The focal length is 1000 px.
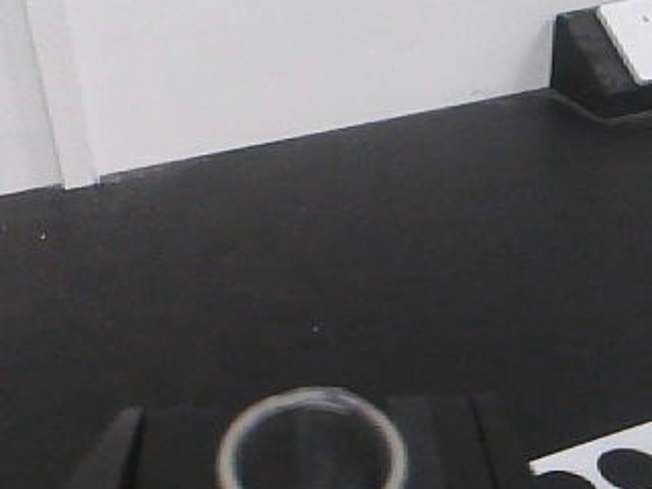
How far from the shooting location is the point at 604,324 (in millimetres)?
606

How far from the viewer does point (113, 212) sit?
29.88 inches

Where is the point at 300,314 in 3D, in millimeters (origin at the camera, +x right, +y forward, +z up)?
(-16, 632, -44)

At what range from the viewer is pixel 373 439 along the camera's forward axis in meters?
0.095

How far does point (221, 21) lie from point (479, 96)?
0.841 feet

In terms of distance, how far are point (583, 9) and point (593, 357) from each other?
429mm

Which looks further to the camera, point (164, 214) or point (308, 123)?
point (308, 123)

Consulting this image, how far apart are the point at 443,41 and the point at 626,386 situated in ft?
1.358

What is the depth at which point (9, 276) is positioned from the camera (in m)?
0.689

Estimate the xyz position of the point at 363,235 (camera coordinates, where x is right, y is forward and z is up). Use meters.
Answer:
(0.027, 0.713, 0.006)

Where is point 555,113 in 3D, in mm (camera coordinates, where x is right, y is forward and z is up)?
(200, 879, 114)

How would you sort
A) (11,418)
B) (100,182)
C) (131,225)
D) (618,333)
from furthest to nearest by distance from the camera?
(100,182)
(131,225)
(618,333)
(11,418)

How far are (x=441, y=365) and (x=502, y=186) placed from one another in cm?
22.8

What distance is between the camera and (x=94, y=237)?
2.390ft

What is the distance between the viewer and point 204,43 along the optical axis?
80.1 centimetres

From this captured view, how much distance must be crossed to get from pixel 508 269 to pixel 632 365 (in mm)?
117

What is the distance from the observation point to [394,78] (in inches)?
34.48

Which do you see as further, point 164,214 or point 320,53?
point 320,53

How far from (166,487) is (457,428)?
0.104ft

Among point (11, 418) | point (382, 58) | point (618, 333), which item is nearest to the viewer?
point (11, 418)

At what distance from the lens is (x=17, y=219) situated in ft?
2.493

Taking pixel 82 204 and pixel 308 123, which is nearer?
pixel 82 204

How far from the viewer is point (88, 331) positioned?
0.627m
